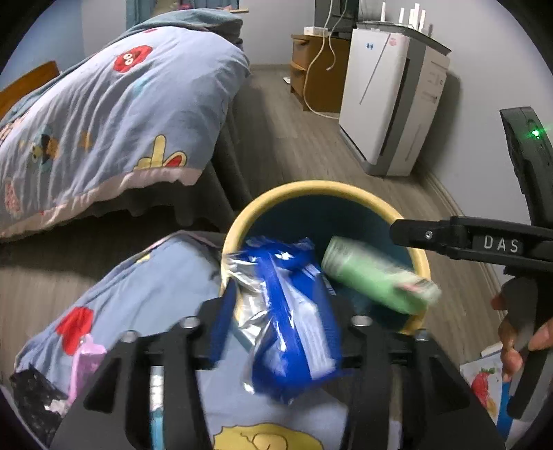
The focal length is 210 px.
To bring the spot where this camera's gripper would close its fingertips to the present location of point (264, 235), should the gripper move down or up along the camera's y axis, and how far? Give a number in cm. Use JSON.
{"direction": "up", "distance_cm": 2.5}

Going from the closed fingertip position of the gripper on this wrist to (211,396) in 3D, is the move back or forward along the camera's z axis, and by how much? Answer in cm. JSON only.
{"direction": "forward", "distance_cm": 2.7}

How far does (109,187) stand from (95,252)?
428 millimetres

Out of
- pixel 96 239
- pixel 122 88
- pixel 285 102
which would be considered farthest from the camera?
pixel 285 102

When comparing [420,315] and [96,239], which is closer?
[420,315]

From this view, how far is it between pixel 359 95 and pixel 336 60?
418mm

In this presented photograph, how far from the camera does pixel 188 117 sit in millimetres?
201

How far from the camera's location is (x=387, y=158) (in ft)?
2.291

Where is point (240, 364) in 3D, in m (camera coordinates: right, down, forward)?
(-0.036, 0.136, 0.181)

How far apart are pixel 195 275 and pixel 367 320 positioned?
215 millimetres

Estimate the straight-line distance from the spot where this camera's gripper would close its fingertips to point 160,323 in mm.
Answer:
169

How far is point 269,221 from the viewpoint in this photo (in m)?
0.298

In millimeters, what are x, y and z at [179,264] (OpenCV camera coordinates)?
(-123, 45, 247)

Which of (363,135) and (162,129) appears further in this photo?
(363,135)

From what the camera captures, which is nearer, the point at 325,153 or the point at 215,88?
the point at 215,88

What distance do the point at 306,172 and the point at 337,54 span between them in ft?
2.518

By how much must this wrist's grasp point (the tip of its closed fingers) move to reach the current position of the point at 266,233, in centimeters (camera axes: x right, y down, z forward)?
(-1.5, -2.8, 17.3)

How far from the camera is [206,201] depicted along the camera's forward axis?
411 mm

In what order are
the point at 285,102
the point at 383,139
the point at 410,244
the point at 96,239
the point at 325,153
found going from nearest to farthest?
the point at 410,244 → the point at 96,239 → the point at 383,139 → the point at 325,153 → the point at 285,102

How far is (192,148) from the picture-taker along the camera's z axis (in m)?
0.211

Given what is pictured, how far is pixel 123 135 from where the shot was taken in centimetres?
20.8

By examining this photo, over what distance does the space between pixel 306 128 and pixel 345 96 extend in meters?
0.267

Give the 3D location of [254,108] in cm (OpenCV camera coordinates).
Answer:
(-13.7, -73.4, 115.6)

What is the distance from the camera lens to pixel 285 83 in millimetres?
1610

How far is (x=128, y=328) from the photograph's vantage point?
7.53 inches

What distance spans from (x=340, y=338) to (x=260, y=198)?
23.4cm

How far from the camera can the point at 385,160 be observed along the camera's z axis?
70.5 cm
